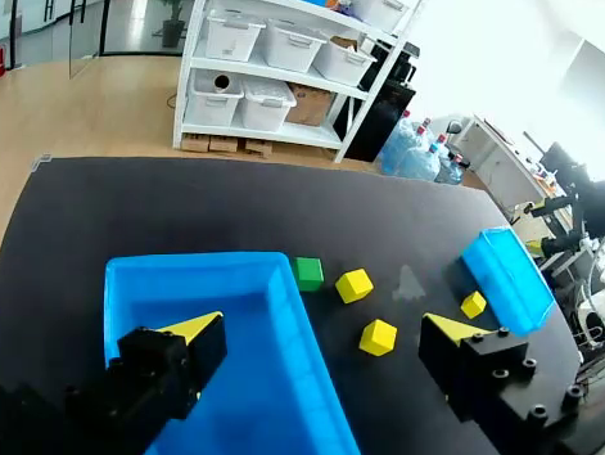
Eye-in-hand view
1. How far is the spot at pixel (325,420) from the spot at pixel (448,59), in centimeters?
291.1
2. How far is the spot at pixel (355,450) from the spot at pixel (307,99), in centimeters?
169.9
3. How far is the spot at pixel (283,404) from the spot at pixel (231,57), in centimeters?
140.2
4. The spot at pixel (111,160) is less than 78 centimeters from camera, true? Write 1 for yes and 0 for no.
1
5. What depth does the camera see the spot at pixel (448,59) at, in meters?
1.990
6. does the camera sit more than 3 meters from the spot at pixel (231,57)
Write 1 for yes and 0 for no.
0
